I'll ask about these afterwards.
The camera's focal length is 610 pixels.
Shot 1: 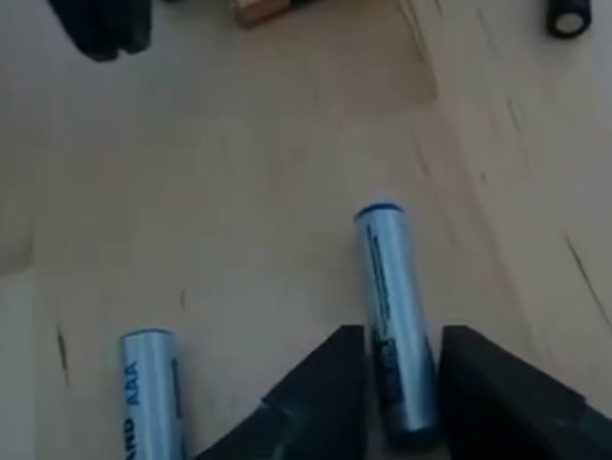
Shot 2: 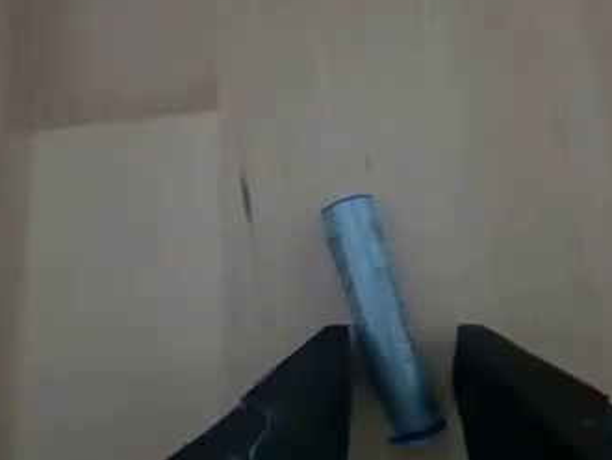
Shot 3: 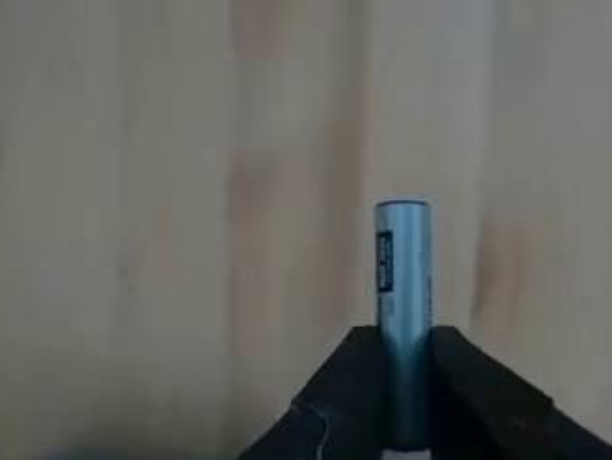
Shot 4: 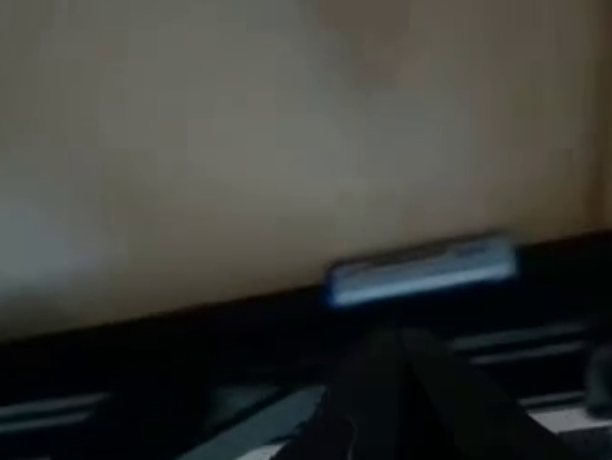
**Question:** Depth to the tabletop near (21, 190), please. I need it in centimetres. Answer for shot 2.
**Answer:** The camera is 12.1 centimeters from the tabletop near (21, 190).

